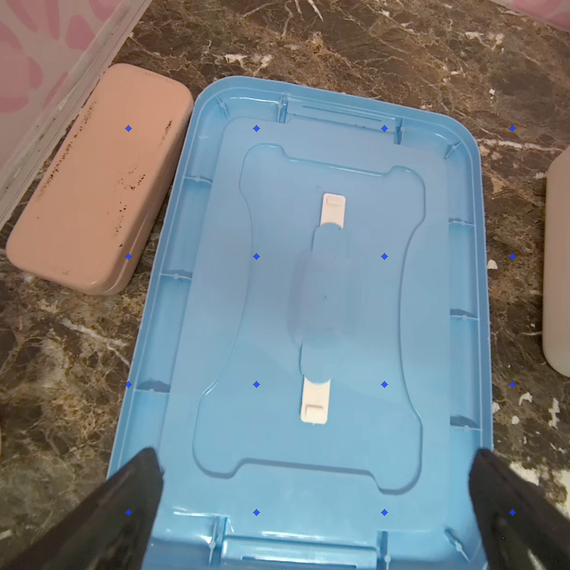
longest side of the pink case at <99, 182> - 6.4 inches
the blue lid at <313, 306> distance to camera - 9.5 inches
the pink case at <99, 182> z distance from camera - 8.7 inches
